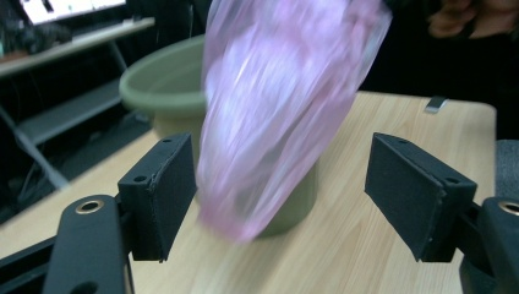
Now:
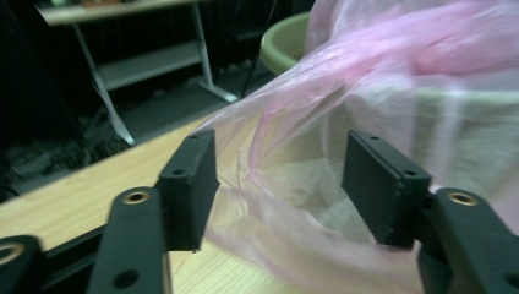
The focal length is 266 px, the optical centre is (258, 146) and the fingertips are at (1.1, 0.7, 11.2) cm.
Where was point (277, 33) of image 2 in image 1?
[136, 75]
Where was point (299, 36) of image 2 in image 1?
[167, 69]
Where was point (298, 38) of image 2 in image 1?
[162, 72]
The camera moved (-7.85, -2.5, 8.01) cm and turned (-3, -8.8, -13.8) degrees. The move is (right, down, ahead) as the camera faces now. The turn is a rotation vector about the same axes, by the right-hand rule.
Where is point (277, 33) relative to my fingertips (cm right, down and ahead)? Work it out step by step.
In image 1: (136, 75)
Lens distortion: small
With the camera's turn undone = (136, 75) rotated by (3, 8.8, 13.8) degrees = (201, 42)
Shift in x = 201 - 277 = -76 px
Pixels from centre = 201 - 258 = -57 px
Depth = (focal length * move right - pixels from centre * move ahead) / shift = (266 * (-7.85) - (-57) * 8.01) / (-76) = (-2088.1 - (-456.57)) / (-76) = -1631.53 / (-76) = 21.5 cm
Right of the camera = (x - centre x) * depth / focal length = (277 - 258) * 21.5 / 266 = 1.5 cm
Down from the camera = (y - centre y) * depth / focal length = (33 - 146) * 21.5 / 266 = -9.1 cm
Offset = (right, down, depth) - fingertips = (1.5, -9.1, 21.5) - (1.1, 0.7, 11.2) = (0.4, -9.8, 10.3) cm
Between the fingers? no
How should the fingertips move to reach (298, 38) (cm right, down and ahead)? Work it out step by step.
In image 1: (162, 72)
Lens distortion: small
With the camera's turn undone = (162, 72) rotated by (3, 8.8, 13.8) degrees = (226, 44)
Shift in x = 226 - 298 = -72 px
Pixels from centre = 226 - 258 = -32 px
Depth = (focal length * move right - pixels from centre * move ahead) / shift = (266 * (-7.85) - (-32) * 8.01) / (-72) = (-2088.1 - (-256.32)) / (-72) = -1831.78 / (-72) = 25.4 cm
Right of the camera = (x - centre x) * depth / focal length = (298 - 258) * 25.4 / 266 = 3.8 cm
Down from the camera = (y - centre y) * depth / focal length = (38 - 146) * 25.4 / 266 = -10.3 cm
Offset = (right, down, depth) - fingertips = (3.8, -10.3, 25.4) - (1.1, 0.7, 11.2) = (2.7, -11.0, 14.2) cm
Between the fingers? no
